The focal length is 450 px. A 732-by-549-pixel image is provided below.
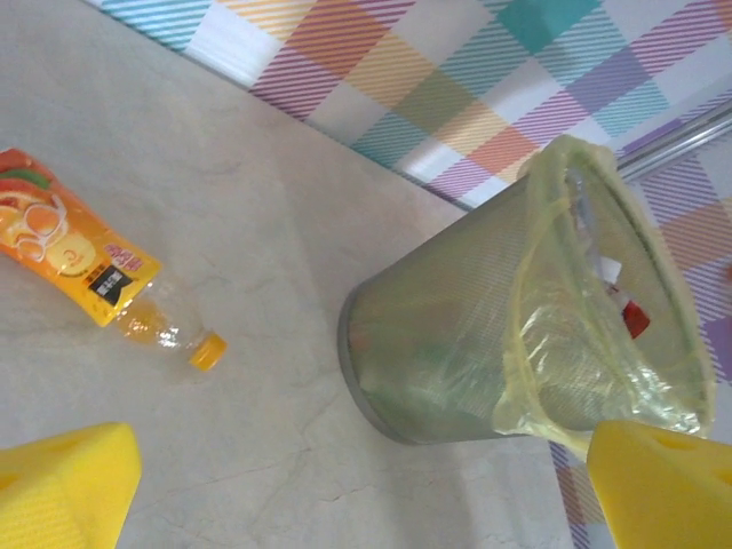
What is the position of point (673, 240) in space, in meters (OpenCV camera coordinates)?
(0.515, -0.058, 0.731)

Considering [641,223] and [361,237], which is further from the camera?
[361,237]

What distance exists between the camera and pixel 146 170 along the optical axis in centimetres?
42.6

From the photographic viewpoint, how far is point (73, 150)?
38.6cm

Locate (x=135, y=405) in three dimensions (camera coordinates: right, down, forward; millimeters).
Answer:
(-172, 99, 342)

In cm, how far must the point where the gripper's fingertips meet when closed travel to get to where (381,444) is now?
42.6

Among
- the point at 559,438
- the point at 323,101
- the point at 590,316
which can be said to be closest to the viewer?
the point at 590,316

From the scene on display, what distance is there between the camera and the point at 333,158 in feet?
2.074

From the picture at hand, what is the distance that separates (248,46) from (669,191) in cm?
70.2

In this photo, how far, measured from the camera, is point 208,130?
19.56 inches

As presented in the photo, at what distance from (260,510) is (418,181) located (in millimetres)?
579

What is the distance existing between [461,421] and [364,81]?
1.414 feet

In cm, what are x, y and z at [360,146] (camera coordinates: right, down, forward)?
(0.2, -19.9, 69.3)

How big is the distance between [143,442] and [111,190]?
8.56 inches

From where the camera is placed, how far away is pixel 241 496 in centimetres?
36.8

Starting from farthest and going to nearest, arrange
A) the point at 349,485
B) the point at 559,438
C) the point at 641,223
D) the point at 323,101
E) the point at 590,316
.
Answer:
1. the point at 323,101
2. the point at 641,223
3. the point at 349,485
4. the point at 559,438
5. the point at 590,316

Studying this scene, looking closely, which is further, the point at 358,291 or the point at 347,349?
the point at 358,291

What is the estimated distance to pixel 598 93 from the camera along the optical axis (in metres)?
0.644

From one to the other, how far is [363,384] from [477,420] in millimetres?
125

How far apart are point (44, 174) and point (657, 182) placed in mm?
869

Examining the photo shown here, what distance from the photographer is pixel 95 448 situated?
7.9cm

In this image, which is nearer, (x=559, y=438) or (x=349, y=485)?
(x=559, y=438)

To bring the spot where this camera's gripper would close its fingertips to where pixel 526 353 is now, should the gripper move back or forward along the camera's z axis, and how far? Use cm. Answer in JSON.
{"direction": "forward", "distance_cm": 23.8}

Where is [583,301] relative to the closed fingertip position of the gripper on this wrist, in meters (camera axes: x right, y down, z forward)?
(0.148, -0.018, 0.203)

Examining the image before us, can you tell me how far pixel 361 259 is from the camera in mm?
589

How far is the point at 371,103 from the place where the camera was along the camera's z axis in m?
0.618

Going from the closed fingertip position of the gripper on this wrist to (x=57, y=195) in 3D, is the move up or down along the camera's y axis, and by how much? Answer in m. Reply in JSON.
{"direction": "up", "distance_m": 0.090}
